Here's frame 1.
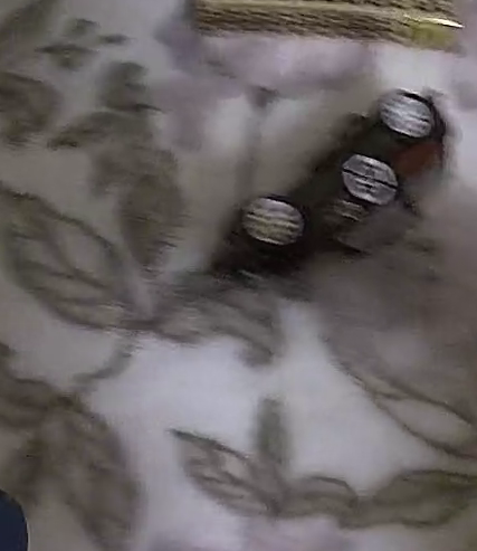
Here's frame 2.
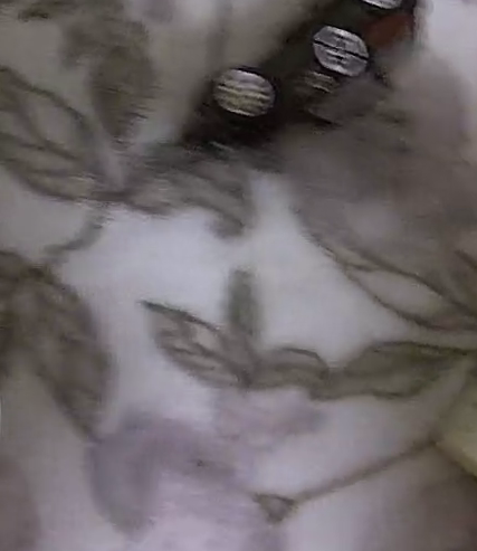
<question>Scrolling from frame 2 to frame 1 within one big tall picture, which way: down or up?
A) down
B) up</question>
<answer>B) up</answer>
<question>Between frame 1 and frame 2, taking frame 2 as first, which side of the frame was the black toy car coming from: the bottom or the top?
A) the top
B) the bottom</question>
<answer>A) the top</answer>
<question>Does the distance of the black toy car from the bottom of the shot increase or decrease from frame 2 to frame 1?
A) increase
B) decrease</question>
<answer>B) decrease</answer>
